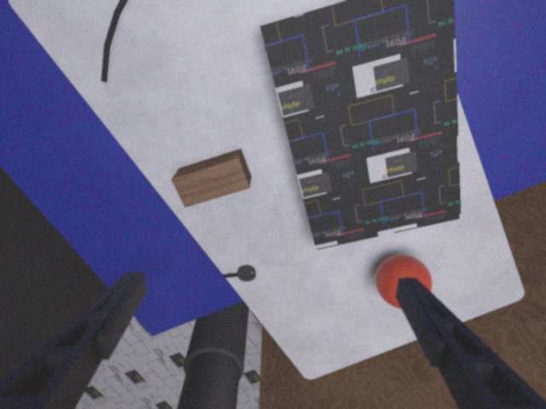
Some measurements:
[INFO] fingers-to-book vertical offset, gripper frame: Up by 1.5 centimeters
[INFO] TCP lateral offset to the key: Left by 4.1 centimeters
[INFO] the block horizontal side vs hand: Left
[INFO] claw tip to the ball distance: 34.4 centimeters
